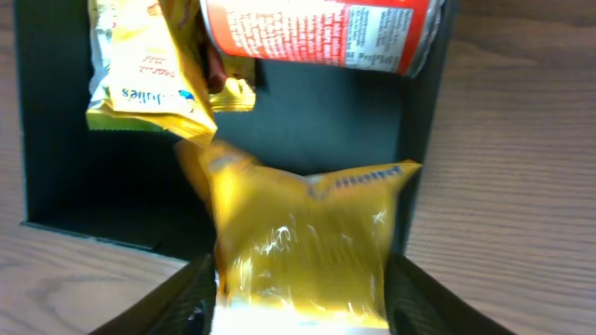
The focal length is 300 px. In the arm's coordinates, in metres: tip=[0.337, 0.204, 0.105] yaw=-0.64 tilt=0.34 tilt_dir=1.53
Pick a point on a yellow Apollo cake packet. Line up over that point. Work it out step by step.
Yellow Apollo cake packet: pixel (321, 296)
Spot straight below the gripper: (294, 276)
Error right in the picture: about 0.010 m
Error up in the picture: about 0.000 m
Picture right, in the arm's axes = (cos(yaw), sin(yaw)) = (cos(-0.64), sin(-0.64)) = (0.802, -0.597)
Picture up, in the arm's axes = (-sin(yaw), cos(yaw)) = (0.597, 0.802)
Move = error right * picture right + error up * picture up = 0.010 * (0.802, -0.597) + 0.000 * (0.597, 0.802) = (0.008, -0.006) m
New position = tip + move = (0.337, 0.204) + (0.008, -0.006) = (0.345, 0.198) m
Length of the move = sqrt(0.008^2 + (-0.006)^2) = 0.010 m
Lined up to begin with (within 0.02 m)? 0.010 < 0.02, so yes
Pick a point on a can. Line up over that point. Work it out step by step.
Can: pixel (357, 33)
Spot straight below the gripper: (294, 276)
Error right in the picture: about 0.016 m
Error up in the picture: about 0.086 m
Picture right, in the arm's axes = (cos(yaw), sin(yaw)) = (cos(-0.64), sin(-0.64)) = (0.802, -0.597)
Picture up, in the arm's axes = (-sin(yaw), cos(yaw)) = (0.597, 0.802)
Move = error right * picture right + error up * picture up = 0.016 * (0.802, -0.597) + 0.086 * (0.597, 0.802) = (0.064, 0.059) m
New position = tip + move = (0.337, 0.204) + (0.064, 0.059) = (0.401, 0.263) m
Length of the move = sqrt(0.064^2 + 0.059^2) = 0.087 m
Lined up to begin with (within 0.02 m)? 0.087 >= 0.02, so no
